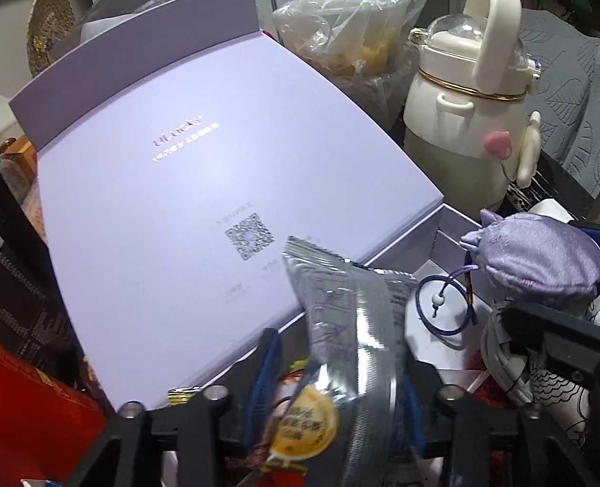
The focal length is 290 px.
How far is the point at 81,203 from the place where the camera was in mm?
146

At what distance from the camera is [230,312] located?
0.132 metres

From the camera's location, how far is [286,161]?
0.537 feet

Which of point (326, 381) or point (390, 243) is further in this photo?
point (390, 243)

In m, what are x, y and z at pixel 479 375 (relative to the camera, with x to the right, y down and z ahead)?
(0.087, 0.065, 0.113)

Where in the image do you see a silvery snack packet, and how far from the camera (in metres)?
(355, 320), 0.093 metres

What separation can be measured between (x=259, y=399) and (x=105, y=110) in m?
0.226

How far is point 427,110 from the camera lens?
0.167m

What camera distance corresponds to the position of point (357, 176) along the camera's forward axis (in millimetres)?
164

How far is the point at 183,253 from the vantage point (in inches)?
5.52

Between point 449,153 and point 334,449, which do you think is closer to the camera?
point 334,449

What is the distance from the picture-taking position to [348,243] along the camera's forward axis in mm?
149

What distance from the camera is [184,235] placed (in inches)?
5.66

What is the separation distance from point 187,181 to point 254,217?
0.150 ft

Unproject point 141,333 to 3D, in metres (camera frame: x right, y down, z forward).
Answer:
(-0.079, 0.043, 0.125)

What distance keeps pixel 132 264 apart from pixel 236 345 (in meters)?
0.070

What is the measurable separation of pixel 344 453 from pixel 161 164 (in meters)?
0.170

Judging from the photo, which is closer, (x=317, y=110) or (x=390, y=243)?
(x=390, y=243)
